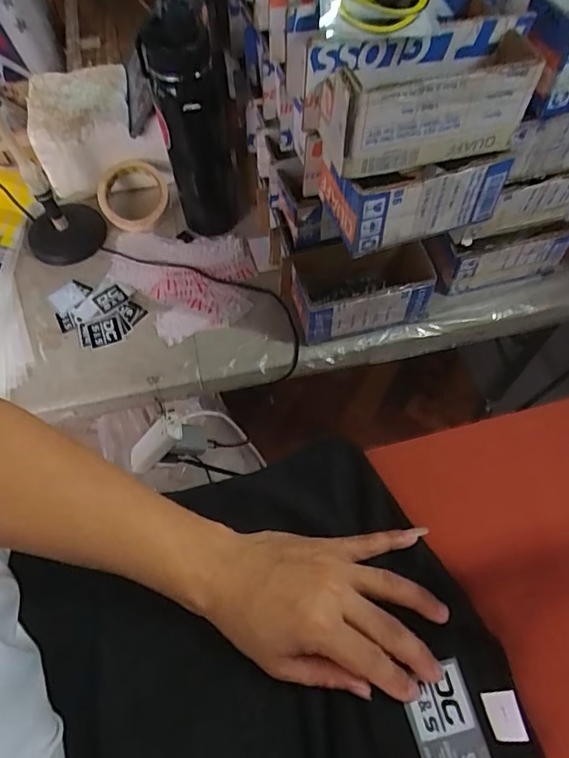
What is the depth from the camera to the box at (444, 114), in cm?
39.3
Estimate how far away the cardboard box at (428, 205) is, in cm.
46.6
